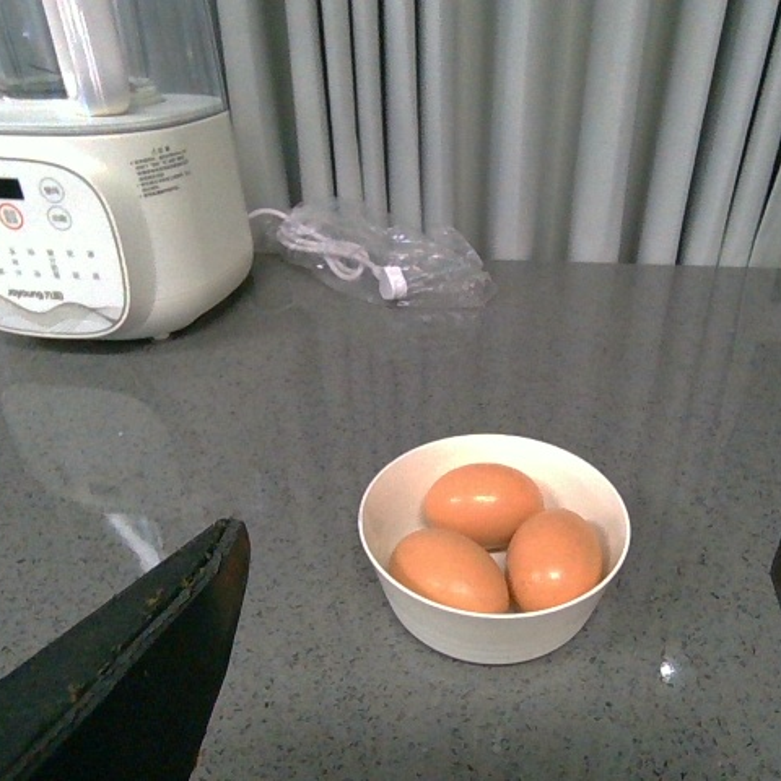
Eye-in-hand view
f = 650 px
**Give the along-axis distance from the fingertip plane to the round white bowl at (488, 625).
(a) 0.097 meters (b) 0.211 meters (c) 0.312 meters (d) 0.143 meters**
a

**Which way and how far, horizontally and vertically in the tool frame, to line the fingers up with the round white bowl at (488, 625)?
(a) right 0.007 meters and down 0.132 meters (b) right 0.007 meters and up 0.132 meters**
a

